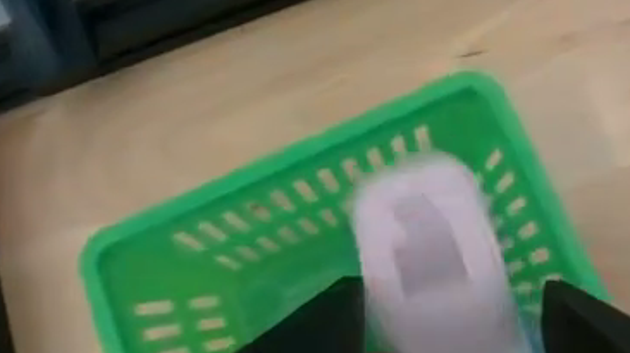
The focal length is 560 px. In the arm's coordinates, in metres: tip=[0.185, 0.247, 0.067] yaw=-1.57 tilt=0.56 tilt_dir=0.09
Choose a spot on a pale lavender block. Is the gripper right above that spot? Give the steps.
Pale lavender block: at (434, 278)
Spot straight below the gripper: (447, 307)
Offset right in the image ≈ -0.003 m
Offset up in the image ≈ 0.007 m
Image right, in the arm's axes = (cos(yaw), sin(yaw)) = (cos(-1.57), sin(-1.57)) = (0.001, -1.000)
Image up, in the arm's axes = (-sin(yaw), cos(yaw)) = (1.000, 0.001)
Move = offset right × image right + offset up × image up = -0.003 × (0.001, -1.000) + 0.007 × (1.000, 0.001) = (0.007, 0.003) m
New position = tip + move = (0.185, 0.247) + (0.007, 0.003) = (0.192, 0.250) m
Distance to move = √(0.007² + 0.003²) = 0.008 m
Lined up (within 0.02 m)? 0.008 < 0.02, so yes
